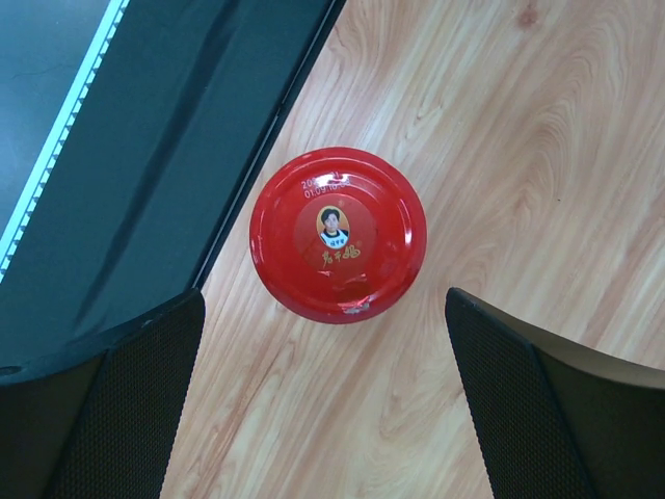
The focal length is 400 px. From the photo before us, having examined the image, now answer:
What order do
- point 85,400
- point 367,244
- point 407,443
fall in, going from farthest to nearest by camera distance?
1. point 407,443
2. point 367,244
3. point 85,400

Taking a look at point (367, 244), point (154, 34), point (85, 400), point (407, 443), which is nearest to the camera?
point (85, 400)

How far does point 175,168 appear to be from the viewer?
27.4 cm

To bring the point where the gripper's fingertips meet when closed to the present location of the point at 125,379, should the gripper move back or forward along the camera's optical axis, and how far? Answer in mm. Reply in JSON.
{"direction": "back", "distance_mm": 56}

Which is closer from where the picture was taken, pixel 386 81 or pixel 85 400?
pixel 85 400

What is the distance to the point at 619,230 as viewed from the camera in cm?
28.4

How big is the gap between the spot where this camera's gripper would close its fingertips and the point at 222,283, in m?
0.15

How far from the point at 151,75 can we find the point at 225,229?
0.11m

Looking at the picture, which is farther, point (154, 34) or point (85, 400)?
point (154, 34)

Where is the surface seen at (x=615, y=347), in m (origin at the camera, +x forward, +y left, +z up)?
(0.289, -0.209, -0.073)

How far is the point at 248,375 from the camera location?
288mm

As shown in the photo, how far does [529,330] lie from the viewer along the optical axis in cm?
10.3

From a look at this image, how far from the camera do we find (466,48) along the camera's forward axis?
27.5 cm

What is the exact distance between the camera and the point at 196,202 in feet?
0.91

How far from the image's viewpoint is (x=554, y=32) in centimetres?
27.5

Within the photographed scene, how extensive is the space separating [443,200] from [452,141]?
0.04 m

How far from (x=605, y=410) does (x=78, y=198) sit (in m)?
0.31

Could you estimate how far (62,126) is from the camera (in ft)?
0.89

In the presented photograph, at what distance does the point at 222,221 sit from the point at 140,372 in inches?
7.39

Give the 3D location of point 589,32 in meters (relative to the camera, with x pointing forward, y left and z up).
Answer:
(0.275, -0.181, 0.149)

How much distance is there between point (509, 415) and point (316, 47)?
254 millimetres

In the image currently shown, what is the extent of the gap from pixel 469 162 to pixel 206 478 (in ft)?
0.97

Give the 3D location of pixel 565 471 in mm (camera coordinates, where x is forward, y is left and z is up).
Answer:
(77, -46, -43)

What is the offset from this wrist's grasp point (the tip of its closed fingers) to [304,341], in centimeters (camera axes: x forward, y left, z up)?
(13.8, 1.5, -4.6)

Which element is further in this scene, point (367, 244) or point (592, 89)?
point (592, 89)

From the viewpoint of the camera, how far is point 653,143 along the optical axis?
0.28 m

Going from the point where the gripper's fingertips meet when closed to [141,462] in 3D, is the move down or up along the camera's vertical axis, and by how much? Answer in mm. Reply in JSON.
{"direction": "down", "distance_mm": 34}
